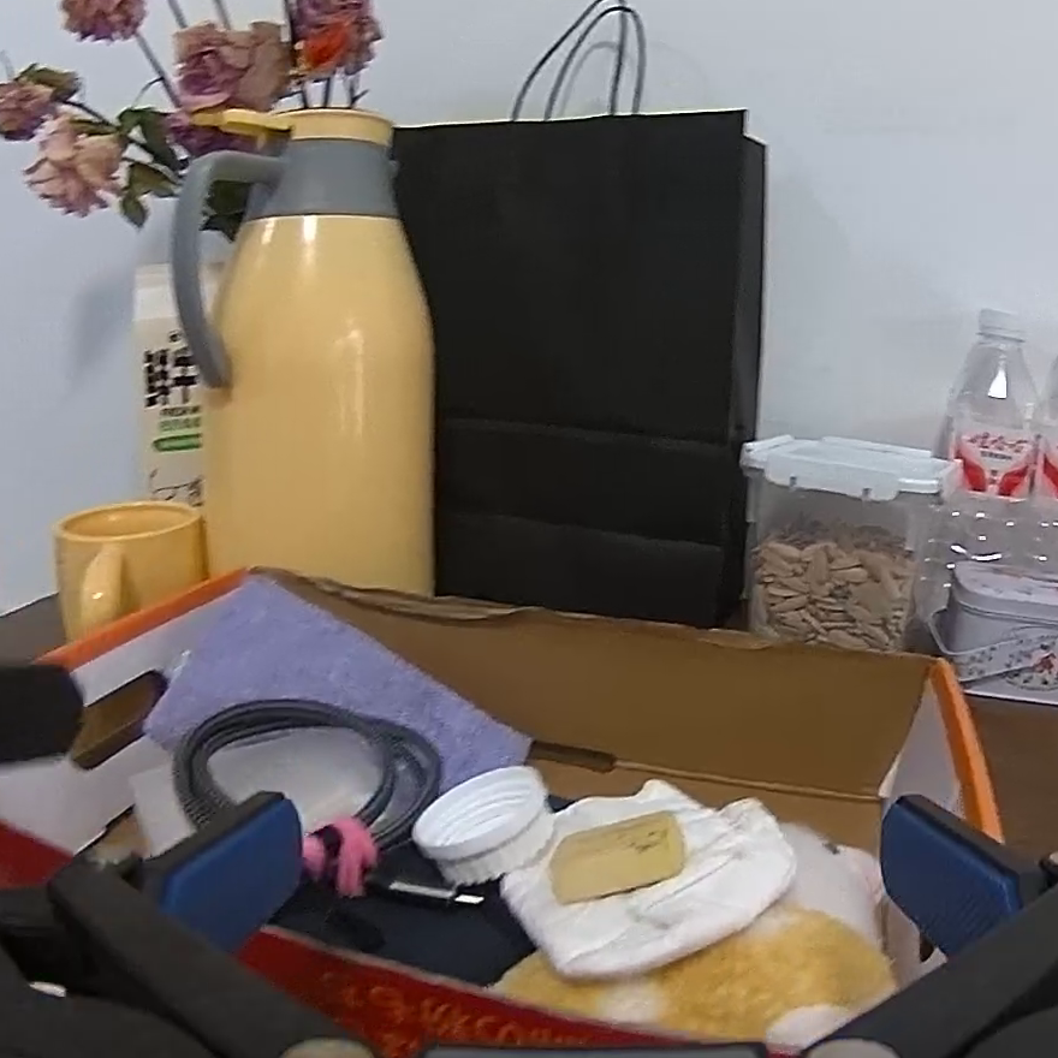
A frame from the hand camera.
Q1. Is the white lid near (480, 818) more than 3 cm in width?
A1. Yes

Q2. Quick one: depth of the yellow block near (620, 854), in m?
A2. 0.220 m

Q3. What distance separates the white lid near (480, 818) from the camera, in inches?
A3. 9.9 in

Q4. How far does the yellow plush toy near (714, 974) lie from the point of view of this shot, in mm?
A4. 189 mm

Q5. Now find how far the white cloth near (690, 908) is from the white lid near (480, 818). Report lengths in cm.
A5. 7.5 cm

